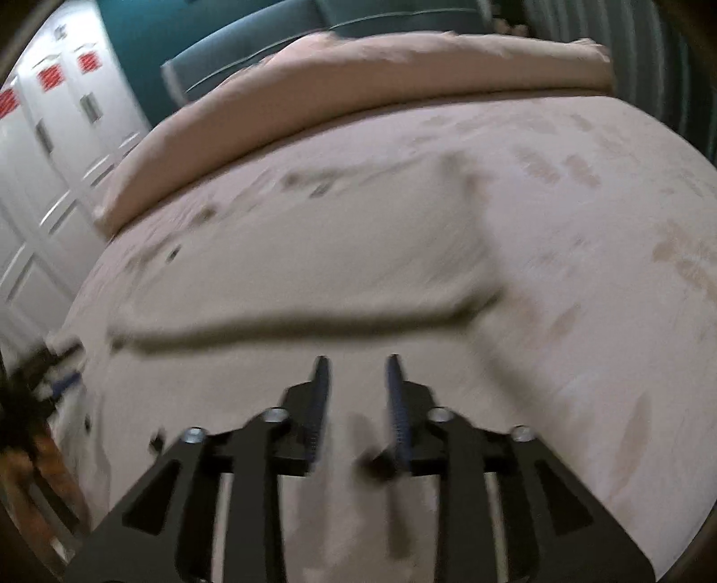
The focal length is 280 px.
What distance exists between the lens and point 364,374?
156 millimetres

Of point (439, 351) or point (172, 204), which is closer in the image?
point (439, 351)

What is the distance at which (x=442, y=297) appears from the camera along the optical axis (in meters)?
0.157

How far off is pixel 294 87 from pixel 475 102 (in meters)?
0.373

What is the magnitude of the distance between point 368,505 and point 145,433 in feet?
0.644

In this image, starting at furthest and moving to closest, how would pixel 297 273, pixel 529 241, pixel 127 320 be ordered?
1. pixel 127 320
2. pixel 297 273
3. pixel 529 241

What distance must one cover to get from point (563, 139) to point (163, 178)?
83.6cm

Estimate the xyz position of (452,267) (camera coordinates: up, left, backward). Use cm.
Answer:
(1.6, -6.0, -17.1)

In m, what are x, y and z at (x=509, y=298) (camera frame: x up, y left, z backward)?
(-0.004, -0.096, -0.158)

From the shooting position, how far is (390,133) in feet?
1.238

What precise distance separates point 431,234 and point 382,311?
0.262ft

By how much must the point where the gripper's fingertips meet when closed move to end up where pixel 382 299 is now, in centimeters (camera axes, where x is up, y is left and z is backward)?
(3.2, -1.3, -4.6)

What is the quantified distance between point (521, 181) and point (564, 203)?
0.168 feet

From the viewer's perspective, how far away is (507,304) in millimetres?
156

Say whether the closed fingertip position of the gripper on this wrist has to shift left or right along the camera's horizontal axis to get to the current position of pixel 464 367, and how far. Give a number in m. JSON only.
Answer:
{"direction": "right", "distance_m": 0.057}

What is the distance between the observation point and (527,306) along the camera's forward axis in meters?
0.151

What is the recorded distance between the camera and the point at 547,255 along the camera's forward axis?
16.8cm

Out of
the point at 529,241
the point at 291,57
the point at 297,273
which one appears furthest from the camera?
the point at 291,57

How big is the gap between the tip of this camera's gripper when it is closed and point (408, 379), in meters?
0.033

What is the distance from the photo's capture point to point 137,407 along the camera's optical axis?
0.591 feet

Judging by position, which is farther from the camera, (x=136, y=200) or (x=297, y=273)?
(x=136, y=200)

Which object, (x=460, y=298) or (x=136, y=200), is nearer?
(x=460, y=298)

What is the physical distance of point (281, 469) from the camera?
0.065m

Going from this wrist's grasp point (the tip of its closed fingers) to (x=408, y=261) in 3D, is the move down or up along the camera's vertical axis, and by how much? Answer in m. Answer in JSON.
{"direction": "up", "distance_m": 0.058}

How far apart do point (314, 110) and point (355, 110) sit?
0.088 meters

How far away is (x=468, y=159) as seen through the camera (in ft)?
0.903

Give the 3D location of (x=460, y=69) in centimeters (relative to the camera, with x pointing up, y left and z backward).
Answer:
(48.9, -22.2, -43.2)
